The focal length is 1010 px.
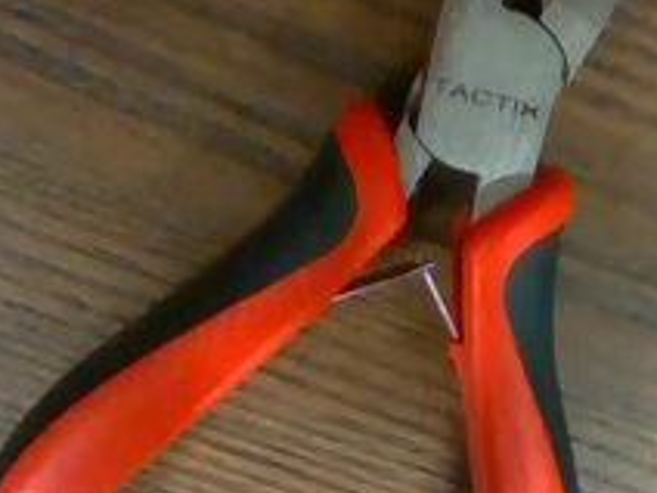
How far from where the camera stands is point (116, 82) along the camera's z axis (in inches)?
4.22

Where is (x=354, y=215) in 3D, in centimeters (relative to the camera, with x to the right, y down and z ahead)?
(0.3, -0.3, 9.8)

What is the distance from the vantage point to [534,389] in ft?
0.331

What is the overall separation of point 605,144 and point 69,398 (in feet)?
0.204

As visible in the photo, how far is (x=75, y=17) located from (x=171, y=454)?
4.8 cm

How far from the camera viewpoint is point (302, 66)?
0.347ft

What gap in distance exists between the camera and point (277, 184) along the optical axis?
0.356 ft

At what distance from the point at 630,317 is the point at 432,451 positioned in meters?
0.027

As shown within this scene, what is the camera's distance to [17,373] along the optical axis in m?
0.115

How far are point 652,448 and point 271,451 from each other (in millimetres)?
44

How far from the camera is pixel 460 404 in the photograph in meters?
0.113

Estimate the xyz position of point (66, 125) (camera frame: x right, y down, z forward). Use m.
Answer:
(-0.027, -0.012, 0.109)

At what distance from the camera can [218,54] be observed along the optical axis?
106mm

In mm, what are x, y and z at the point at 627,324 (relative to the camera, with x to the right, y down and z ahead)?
(34, 9, 110)

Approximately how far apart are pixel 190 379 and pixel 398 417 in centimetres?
2.5

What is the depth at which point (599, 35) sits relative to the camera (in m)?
0.104

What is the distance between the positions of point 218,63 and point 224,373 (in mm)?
32

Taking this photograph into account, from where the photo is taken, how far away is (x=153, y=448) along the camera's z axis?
10.5 cm
